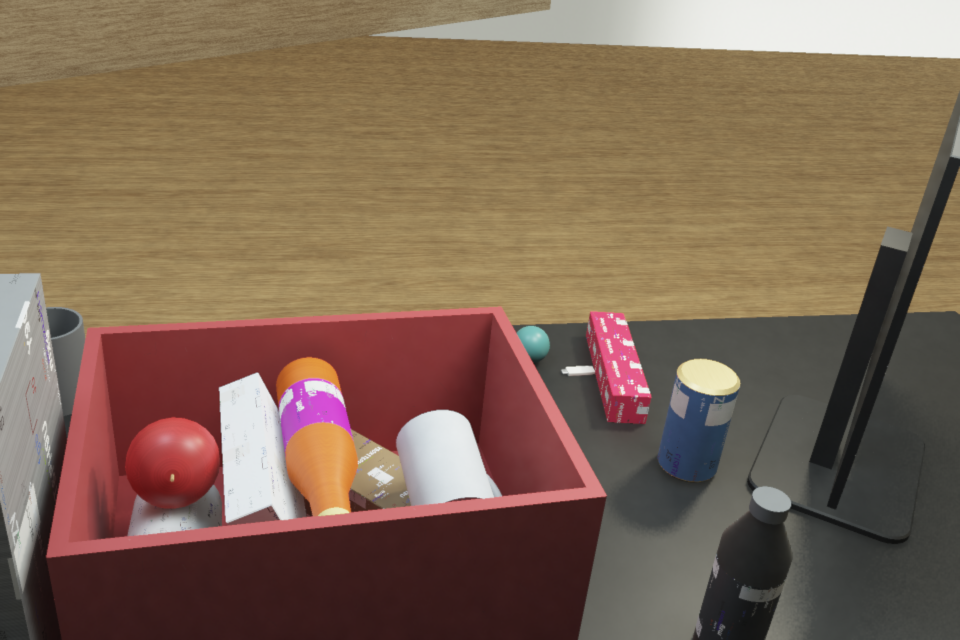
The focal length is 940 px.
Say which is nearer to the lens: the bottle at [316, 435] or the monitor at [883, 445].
The bottle is the nearer one.
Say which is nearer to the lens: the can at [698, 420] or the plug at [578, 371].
The can is the nearer one.
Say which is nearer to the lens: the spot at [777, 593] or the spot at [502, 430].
The spot at [777, 593] is the nearer one.
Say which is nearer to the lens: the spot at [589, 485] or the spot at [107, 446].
The spot at [589, 485] is the nearer one.
